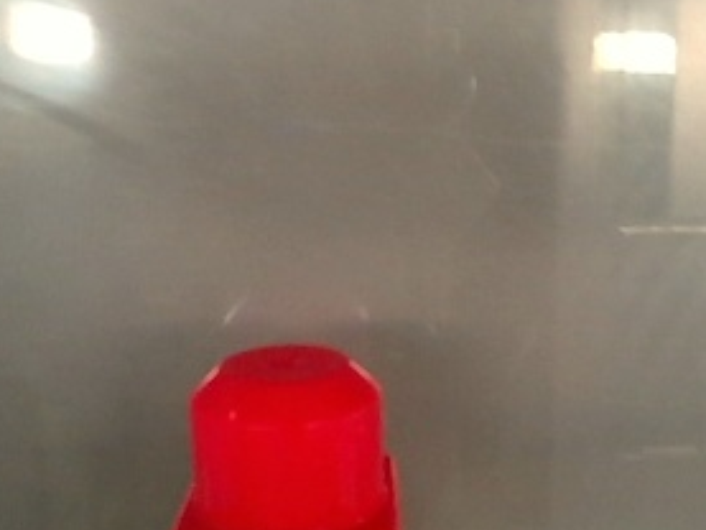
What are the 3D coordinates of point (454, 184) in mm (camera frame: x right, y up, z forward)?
(17, 13, 162)

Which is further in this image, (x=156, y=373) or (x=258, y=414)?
(x=156, y=373)

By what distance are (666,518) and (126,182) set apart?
11.0 cm

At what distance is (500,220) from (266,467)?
0.198ft

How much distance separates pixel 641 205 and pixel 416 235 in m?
0.04

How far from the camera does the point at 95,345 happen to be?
0.17 m

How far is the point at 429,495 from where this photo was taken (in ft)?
0.56

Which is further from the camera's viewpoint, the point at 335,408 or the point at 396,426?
the point at 396,426

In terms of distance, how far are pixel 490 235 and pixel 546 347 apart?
2.2 cm

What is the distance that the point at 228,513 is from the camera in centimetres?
13.1

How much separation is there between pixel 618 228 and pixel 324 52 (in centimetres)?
5.6

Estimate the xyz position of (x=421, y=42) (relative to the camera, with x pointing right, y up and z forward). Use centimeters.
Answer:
(1.1, 3.6, 15.8)

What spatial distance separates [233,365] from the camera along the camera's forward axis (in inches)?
5.55

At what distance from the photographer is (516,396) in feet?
0.55

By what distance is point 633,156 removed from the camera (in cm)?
16.2

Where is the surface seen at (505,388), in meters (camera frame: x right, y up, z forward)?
(0.026, -0.021, 0.168)

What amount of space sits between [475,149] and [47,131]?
0.07 metres

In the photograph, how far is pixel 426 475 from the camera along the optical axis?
0.17m

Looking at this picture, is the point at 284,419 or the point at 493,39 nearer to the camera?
the point at 284,419

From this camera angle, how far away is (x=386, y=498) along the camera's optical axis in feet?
0.45

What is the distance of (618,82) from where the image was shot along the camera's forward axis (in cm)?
16.0
